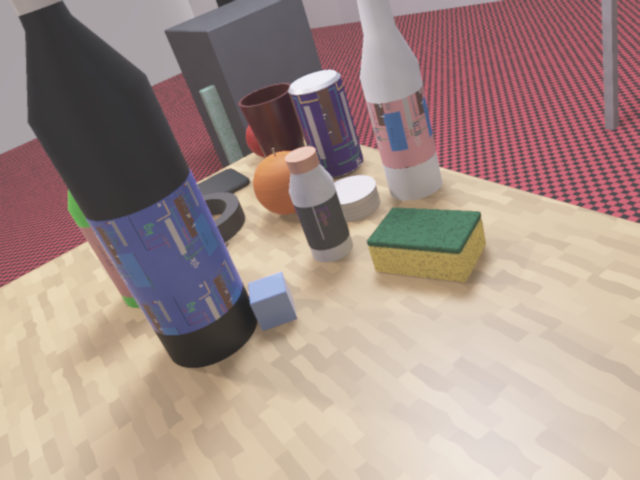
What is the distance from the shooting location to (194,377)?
1.545 ft

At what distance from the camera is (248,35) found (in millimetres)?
2000

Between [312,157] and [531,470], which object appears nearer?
[531,470]

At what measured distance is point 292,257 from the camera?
0.58 m

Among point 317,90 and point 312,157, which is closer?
point 312,157

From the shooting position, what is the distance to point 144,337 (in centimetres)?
54.2

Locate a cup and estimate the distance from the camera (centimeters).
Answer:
(273, 119), 70.7 centimeters

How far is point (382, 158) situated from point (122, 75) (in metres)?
0.30

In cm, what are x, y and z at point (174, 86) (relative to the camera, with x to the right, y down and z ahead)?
(-120.7, -127.3, 459.1)

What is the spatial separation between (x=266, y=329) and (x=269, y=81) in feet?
5.74

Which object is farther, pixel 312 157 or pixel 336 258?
pixel 336 258

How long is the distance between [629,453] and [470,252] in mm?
199

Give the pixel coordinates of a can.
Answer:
(327,121)

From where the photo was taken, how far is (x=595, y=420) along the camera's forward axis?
33.2 centimetres

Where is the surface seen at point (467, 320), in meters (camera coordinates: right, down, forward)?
(0.115, 0.063, 0.432)

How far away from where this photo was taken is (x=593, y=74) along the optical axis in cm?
235.4

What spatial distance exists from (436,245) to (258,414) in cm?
19.7

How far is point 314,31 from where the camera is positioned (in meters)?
4.77

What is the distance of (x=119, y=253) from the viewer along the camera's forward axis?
1.378 feet
